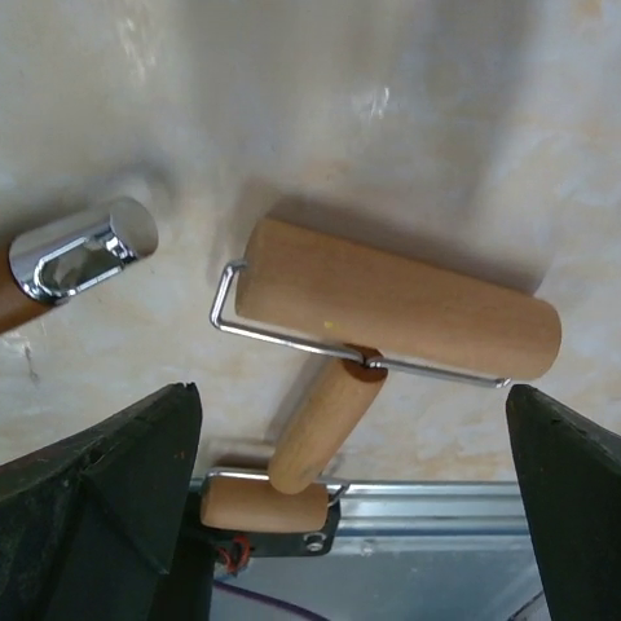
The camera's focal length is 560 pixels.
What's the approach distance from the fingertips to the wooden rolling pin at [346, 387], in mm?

about 31 millimeters

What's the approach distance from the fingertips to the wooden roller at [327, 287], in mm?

about 31 millimeters

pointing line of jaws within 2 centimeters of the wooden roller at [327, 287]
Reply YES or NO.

YES

